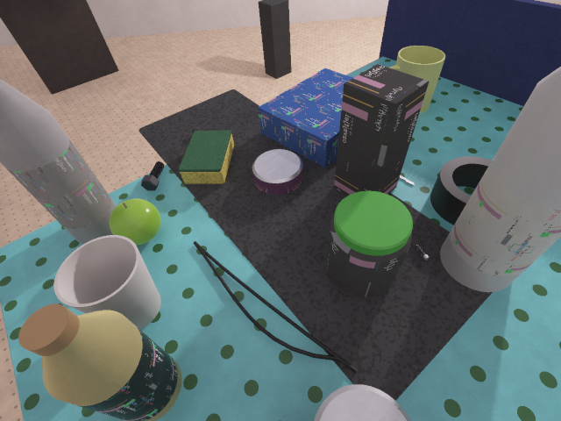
Operator: If I'm looking through this camera, how far away is the can seen at (278, 172)?
Robot: Estimated at 49.7 cm.
Operator: Q: distance between the can seen at (278, 172) and the surface at (221, 164)?
Robot: Somewhere around 10.1 cm.
Operator: distance camera the surface at (369, 120)
Robot: Roughly 38.1 cm from the viewpoint.
